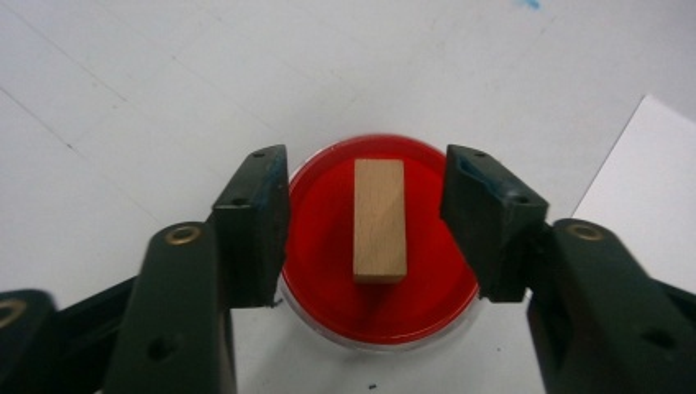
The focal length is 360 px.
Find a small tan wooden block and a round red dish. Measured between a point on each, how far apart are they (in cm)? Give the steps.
Small tan wooden block: at (380, 209), depth ≈ 10.5 cm
Round red dish: at (373, 314), depth ≈ 11.7 cm
Offset across the image ≈ 3.5 cm
Depth offset = 11.7 − 10.5 = 1.2 cm
Total distance = √(offset across the image² + depth offset²) = √(3.5² + 1.2²) = 3.7 cm
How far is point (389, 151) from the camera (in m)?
0.14
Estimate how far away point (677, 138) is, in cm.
15.5
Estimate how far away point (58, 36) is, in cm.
17.0
